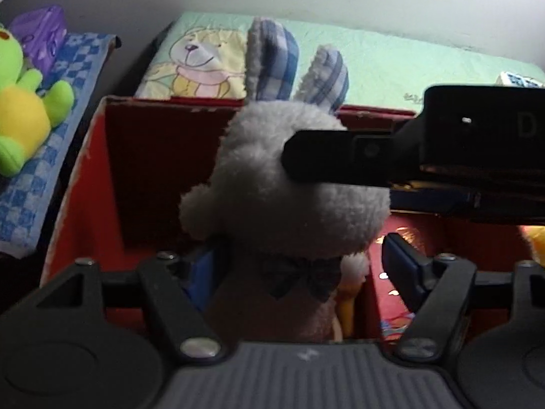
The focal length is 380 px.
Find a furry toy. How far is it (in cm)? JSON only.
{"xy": [290, 234], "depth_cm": 13.1}
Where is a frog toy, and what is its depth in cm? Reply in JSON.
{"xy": [4, 112], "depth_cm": 28.9}
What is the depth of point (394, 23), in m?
0.68
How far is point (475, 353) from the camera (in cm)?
5.7
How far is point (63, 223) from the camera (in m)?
0.17
